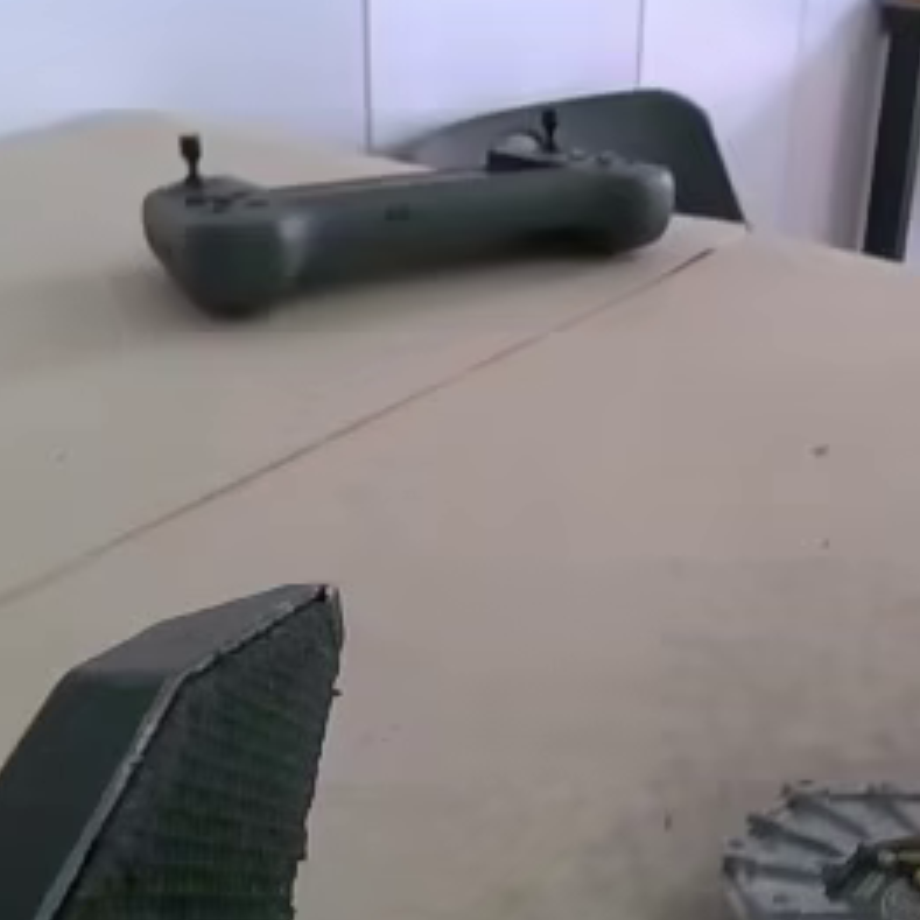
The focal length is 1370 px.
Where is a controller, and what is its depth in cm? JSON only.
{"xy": [236, 246], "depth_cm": 45.1}
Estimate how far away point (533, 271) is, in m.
0.55
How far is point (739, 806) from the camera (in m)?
0.26
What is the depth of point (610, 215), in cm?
55.5
